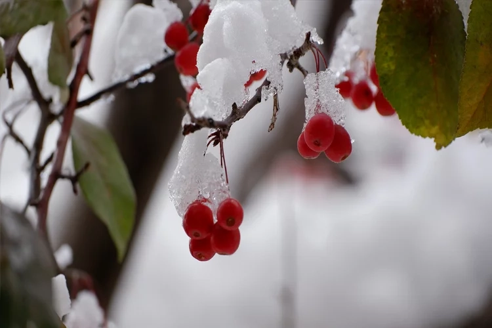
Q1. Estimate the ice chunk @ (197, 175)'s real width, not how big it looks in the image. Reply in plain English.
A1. Around 1.4 centimetres, I'd say.

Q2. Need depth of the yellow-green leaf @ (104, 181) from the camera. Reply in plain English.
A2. The camera is 29.9 centimetres from the yellow-green leaf @ (104, 181).

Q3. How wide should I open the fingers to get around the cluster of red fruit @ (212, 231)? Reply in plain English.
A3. 1.7 centimetres, roughly.

